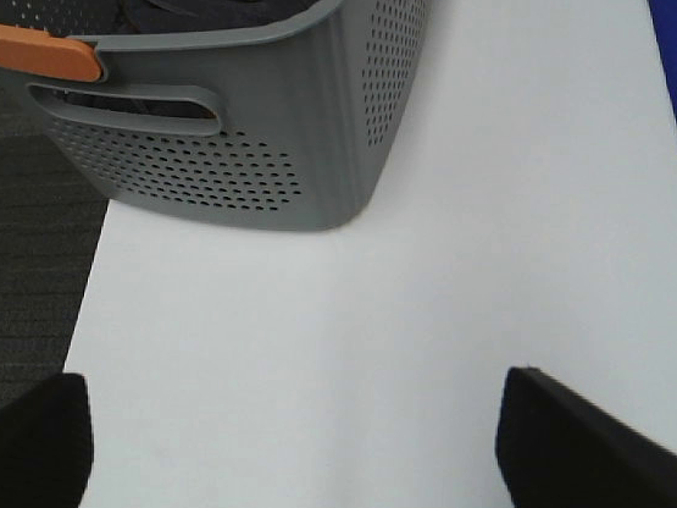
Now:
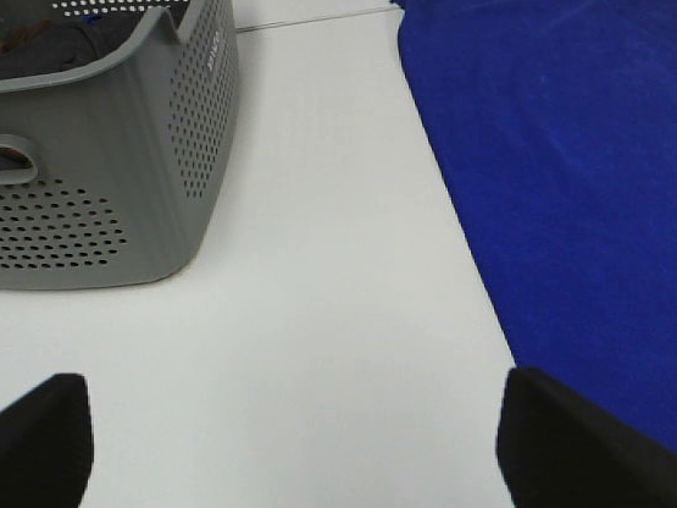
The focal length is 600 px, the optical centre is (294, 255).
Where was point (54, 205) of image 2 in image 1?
[233, 155]
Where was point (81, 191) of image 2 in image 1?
[262, 144]
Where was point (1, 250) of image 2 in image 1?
[177, 187]
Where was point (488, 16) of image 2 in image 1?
out of view
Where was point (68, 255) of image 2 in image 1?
[241, 199]
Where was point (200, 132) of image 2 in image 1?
[391, 68]
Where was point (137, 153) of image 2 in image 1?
[326, 109]
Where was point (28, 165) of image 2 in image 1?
[212, 116]
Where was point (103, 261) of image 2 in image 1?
[274, 208]
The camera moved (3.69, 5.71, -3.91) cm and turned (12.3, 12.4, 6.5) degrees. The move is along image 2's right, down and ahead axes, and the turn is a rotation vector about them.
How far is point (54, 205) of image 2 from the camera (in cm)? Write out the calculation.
Same point in image 1: (233, 155)
Lens distortion: small
With the camera's turn undone = (233, 155) rotated by (-12.3, -12.4, -6.5) degrees = (94, 299)
Parallax in y = 299 − 205 = 94 px
Pixels from centre = 299 − 255 = 44 px
Depth = (focal length × move down − pixels from centre × move ahead) / parallax = (600 × 5.71 − 44 × (-3.91)) / 94 = (3426 − (-172.04)) / 94 = 3598.04 / 94 = 38.3 cm
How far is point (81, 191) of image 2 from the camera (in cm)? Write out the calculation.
Same point in image 1: (262, 144)
Lens distortion: small
With the camera's turn undone = (262, 144) rotated by (-12.3, -12.4, -6.5) degrees = (124, 285)
Parallax in y = 285 − 191 = 94 px
Pixels from centre = 285 − 255 = 30 px
Depth = (focal length × move down − pixels from centre × move ahead) / parallax = (600 × 5.71 − 30 × (-3.91)) / 94 = (3426 − (-117.3)) / 94 = 3543.3 / 94 = 37.7 cm
